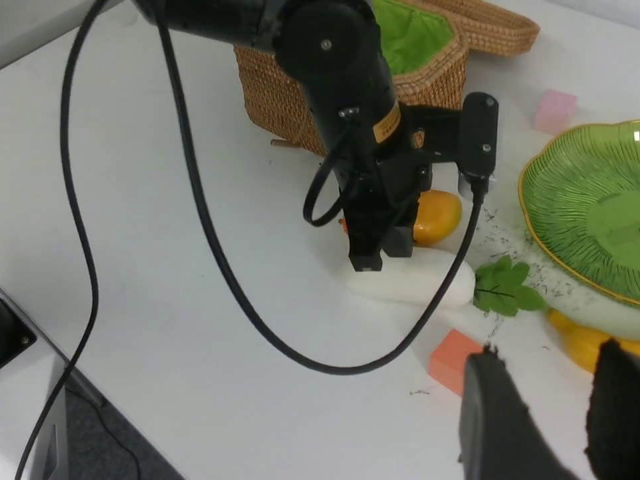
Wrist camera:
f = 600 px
Of the radish seen at [407, 283] and the surface at [223, 47], which lies nearer to the camera?
Answer:
the radish seen at [407, 283]
Estimate the camera's range to the orange block seen at [453, 357]. Answer in cm.
Answer:
50.2 centimetres
Guess how far the surface at [10, 411] is from the lens. Answer in cm.
Answer:
55.5 centimetres
